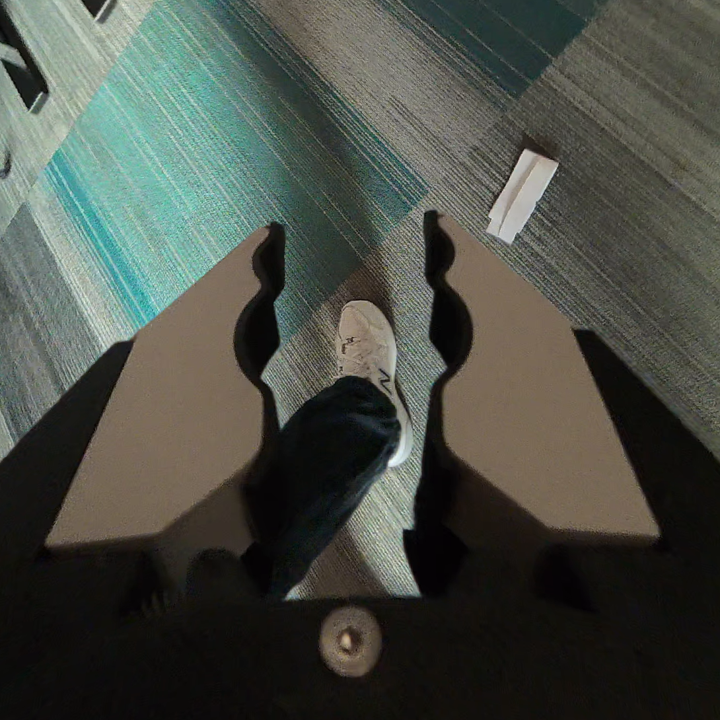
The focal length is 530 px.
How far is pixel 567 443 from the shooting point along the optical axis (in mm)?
77

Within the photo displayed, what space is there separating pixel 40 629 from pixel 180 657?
0.017m

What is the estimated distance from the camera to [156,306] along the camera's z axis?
4.173 feet

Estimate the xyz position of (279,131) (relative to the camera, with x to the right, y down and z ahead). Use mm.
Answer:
(-175, -498, 1074)

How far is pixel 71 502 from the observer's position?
0.071 metres

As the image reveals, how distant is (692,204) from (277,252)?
0.827m

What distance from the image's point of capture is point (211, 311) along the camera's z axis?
10.0 cm

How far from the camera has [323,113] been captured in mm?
1023

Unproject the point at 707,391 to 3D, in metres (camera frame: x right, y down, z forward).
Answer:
(0.488, 0.035, 0.766)

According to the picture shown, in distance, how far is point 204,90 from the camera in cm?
116.3

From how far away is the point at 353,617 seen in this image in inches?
2.28

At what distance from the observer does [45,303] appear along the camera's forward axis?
1.471 m

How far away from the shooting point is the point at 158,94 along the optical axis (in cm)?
123.0

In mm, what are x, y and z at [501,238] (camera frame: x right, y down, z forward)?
(237, -212, 874)
